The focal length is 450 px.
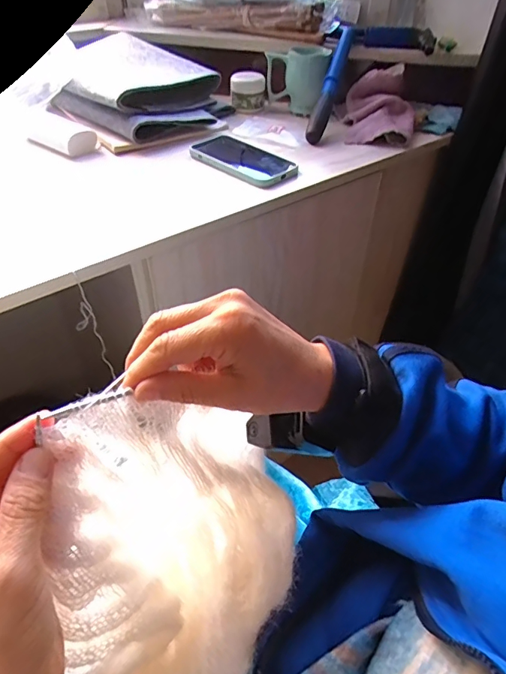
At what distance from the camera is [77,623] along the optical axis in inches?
9.01

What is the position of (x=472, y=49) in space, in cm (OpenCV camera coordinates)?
(33.2, -43.4, 68.2)

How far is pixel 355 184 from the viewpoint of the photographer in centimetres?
67.9

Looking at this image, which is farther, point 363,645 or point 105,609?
point 363,645

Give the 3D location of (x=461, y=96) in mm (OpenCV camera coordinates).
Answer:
(349, -403, 757)

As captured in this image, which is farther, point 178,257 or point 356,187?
point 356,187

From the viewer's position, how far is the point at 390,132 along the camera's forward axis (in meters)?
0.688

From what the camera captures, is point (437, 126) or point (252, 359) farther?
point (437, 126)

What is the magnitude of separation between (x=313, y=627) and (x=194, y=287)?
0.411 m

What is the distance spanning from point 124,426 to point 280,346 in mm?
95

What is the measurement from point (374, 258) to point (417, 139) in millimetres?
241

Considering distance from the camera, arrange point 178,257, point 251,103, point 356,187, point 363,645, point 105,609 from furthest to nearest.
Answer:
point 251,103, point 356,187, point 178,257, point 363,645, point 105,609

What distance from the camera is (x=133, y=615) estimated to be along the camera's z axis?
0.247 metres

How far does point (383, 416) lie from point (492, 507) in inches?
2.96

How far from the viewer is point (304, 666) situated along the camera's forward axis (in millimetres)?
262

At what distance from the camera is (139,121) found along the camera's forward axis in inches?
26.45

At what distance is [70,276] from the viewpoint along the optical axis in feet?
1.531

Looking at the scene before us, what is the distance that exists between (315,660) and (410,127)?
0.716 metres

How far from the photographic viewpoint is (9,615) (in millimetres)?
176

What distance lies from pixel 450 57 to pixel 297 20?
0.259m

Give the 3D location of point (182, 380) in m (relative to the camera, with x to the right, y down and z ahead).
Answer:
(-0.039, 0.024, 0.248)

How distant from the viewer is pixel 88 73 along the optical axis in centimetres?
71.3

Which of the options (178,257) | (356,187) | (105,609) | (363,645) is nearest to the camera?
(105,609)
